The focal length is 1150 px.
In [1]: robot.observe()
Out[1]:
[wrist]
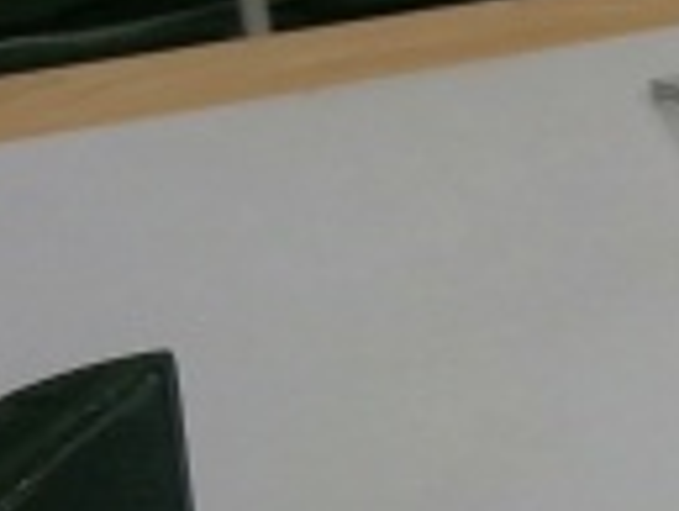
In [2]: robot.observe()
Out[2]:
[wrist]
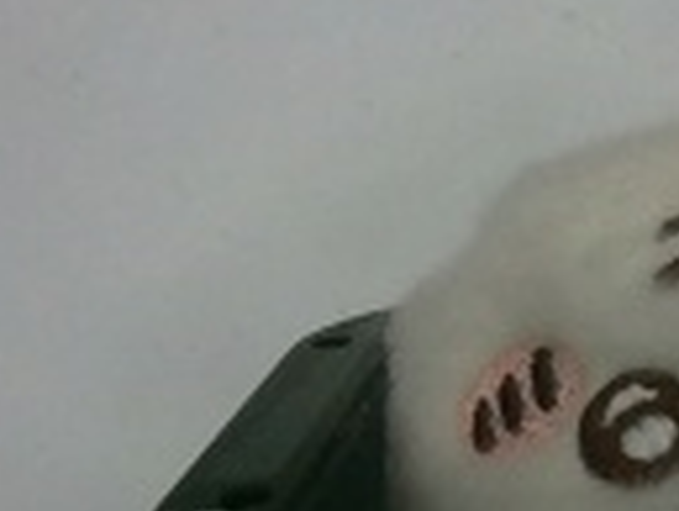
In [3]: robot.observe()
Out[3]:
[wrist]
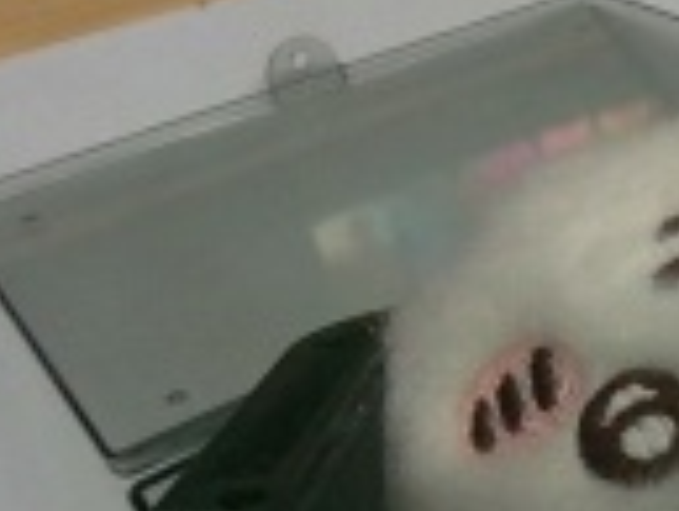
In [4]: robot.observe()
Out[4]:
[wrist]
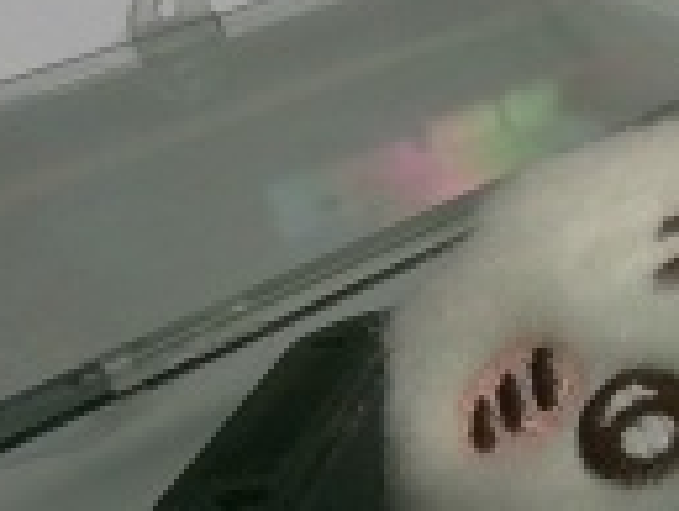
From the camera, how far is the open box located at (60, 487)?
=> Estimated at 20.3 centimetres.
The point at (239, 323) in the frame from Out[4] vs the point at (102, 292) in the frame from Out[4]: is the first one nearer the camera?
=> Yes
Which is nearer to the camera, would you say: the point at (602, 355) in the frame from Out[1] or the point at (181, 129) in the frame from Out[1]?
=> The point at (602, 355) in the frame from Out[1] is nearer the lens.
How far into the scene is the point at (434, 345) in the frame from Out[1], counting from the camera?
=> 32.2 centimetres.
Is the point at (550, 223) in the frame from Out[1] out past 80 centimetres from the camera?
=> No
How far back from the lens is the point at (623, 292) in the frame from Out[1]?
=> It's 33.2 centimetres away.
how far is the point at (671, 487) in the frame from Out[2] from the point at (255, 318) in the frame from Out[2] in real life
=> Just about 7.3 centimetres.
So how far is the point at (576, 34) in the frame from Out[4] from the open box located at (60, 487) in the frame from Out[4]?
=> I'd say 16.7 centimetres.
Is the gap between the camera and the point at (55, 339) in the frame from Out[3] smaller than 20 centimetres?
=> No
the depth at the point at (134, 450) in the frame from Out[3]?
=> Its depth is about 18.7 centimetres.
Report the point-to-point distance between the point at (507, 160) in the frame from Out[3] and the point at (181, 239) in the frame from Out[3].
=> About 8.1 centimetres.
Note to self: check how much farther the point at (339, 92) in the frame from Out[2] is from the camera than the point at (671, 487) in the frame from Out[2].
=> Approximately 8.2 centimetres.
